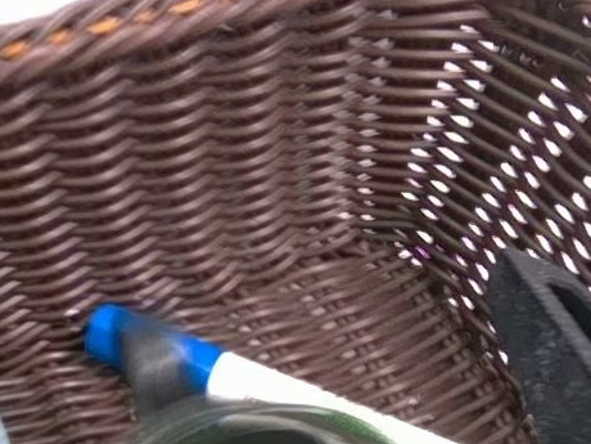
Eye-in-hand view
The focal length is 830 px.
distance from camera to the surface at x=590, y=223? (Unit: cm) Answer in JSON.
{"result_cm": 22.2}

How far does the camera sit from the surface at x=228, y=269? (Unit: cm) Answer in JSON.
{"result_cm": 25.8}

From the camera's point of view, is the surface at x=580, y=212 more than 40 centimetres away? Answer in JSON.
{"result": false}

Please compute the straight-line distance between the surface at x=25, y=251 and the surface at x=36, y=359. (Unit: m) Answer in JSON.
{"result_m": 0.038}

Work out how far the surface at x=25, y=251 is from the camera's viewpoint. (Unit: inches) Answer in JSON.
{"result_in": 8.6}

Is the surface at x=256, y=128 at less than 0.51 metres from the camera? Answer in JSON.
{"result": true}

